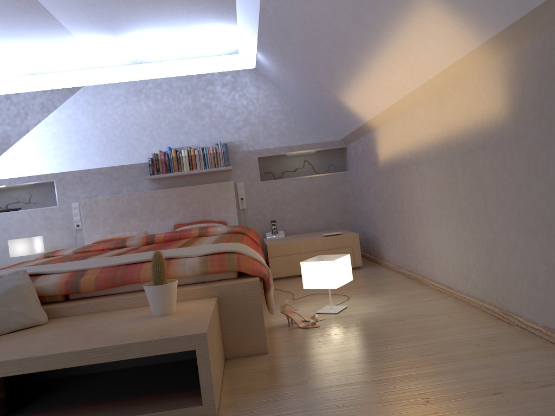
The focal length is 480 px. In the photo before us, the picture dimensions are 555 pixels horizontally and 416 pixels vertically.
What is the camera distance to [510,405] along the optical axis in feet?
4.93

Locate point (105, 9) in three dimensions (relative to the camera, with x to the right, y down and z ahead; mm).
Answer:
(-1354, -1562, 3781)

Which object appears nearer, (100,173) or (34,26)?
(34,26)

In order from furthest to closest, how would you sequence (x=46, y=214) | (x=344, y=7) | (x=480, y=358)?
(x=46, y=214)
(x=344, y=7)
(x=480, y=358)

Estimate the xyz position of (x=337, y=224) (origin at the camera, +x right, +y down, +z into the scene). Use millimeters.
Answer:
(672, 185, 5393)

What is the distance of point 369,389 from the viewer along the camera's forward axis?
1.76 metres

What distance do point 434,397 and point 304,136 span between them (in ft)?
13.1

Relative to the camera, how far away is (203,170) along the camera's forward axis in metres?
5.06

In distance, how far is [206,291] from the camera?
90.1 inches

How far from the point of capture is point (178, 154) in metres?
5.09

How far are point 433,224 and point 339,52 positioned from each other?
4.40ft

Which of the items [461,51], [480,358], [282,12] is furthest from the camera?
[282,12]

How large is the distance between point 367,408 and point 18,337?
1.39 meters

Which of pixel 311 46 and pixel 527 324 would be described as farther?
pixel 311 46

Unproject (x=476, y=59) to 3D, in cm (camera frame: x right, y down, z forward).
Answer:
(94, -71, 229)

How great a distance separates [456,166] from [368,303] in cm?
101

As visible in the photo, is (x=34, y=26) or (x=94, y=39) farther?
(x=94, y=39)

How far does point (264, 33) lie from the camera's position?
410 cm

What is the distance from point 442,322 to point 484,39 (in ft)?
4.52

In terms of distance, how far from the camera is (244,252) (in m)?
2.50

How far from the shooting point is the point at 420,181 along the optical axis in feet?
10.8

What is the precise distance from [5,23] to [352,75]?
2756 millimetres

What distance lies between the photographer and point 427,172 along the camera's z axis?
315 cm
